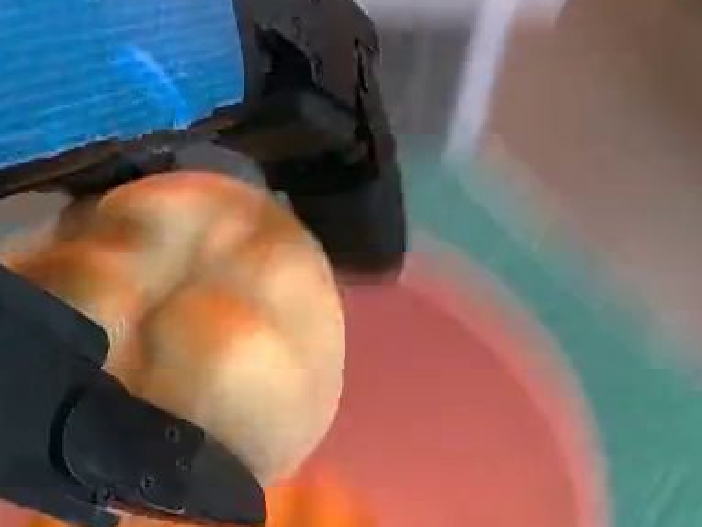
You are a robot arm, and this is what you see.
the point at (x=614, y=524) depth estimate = 0.29 m
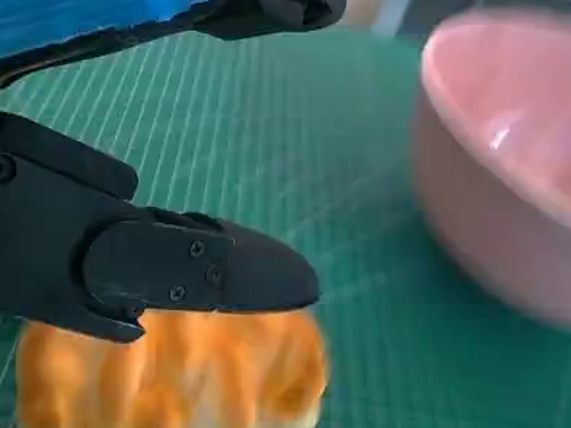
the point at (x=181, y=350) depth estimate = 0.19 m
